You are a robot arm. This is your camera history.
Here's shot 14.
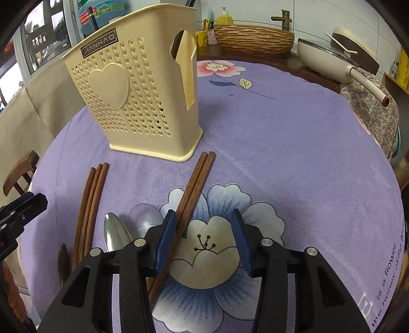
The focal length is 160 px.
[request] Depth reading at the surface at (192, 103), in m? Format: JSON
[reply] {"result_m": 0.153}
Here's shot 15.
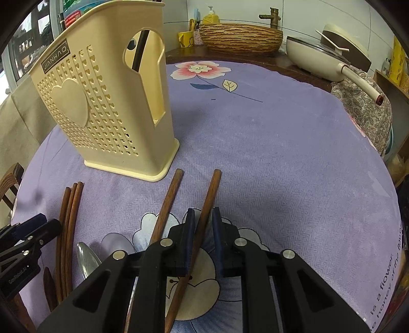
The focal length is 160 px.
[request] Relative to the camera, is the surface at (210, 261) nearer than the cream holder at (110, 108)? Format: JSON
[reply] {"result": false}
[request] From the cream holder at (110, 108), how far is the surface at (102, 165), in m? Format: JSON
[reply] {"result_m": 0.105}
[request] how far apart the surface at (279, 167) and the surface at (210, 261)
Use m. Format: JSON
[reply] {"result_m": 0.112}
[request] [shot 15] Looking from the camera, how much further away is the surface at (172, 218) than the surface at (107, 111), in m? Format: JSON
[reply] {"result_m": 0.041}
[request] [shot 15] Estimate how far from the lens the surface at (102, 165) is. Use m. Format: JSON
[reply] {"result_m": 0.163}
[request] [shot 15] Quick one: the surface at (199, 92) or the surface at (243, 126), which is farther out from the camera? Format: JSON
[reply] {"result": "surface at (199, 92)"}
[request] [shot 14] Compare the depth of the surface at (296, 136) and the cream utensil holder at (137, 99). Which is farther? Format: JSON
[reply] {"result": "surface at (296, 136)"}
